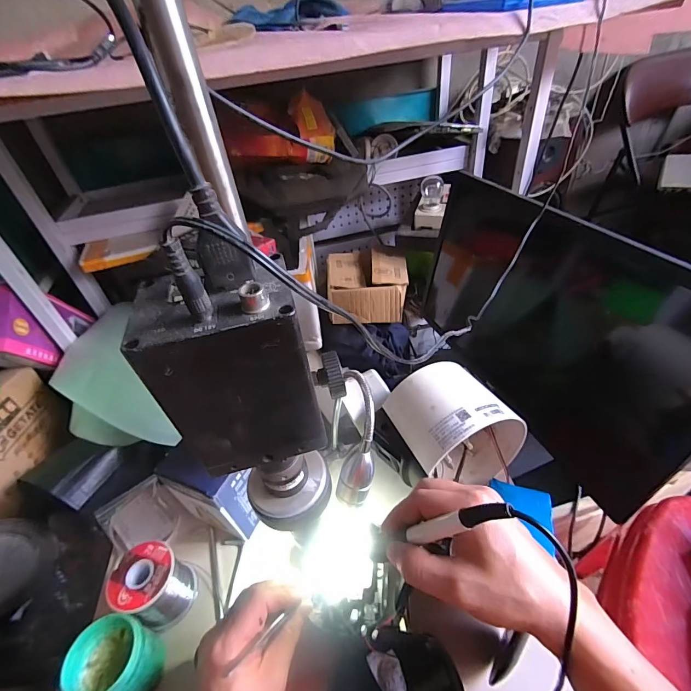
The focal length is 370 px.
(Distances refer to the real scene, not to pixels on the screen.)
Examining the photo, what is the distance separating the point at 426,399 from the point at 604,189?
5.163 ft

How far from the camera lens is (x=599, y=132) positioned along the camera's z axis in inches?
54.91

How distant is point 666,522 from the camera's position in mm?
436

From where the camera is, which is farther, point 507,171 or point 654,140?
point 654,140

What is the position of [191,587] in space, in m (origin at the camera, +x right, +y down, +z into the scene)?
(-0.169, 0.266, 0.407)

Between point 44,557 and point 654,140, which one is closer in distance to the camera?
point 44,557

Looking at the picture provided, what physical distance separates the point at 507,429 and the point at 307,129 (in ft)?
2.587

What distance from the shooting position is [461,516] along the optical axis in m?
0.245

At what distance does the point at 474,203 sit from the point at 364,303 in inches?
20.08

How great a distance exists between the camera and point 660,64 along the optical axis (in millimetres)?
1277

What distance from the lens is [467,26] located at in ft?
1.542

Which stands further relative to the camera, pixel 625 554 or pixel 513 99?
pixel 513 99

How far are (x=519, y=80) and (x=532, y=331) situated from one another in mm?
735

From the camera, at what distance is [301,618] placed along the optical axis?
332mm

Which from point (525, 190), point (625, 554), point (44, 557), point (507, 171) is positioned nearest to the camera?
point (625, 554)

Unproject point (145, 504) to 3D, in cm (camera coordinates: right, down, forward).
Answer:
(-26.1, 20.7, 48.2)

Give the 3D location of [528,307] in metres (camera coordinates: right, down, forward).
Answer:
(0.570, -0.117, 1.152)

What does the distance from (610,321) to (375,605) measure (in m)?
1.500

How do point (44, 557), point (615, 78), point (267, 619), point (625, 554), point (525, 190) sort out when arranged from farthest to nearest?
point (615, 78) > point (525, 190) > point (44, 557) > point (625, 554) > point (267, 619)

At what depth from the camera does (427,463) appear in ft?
1.237

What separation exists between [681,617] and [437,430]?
300 mm

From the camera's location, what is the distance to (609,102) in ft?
4.228

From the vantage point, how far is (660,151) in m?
1.535
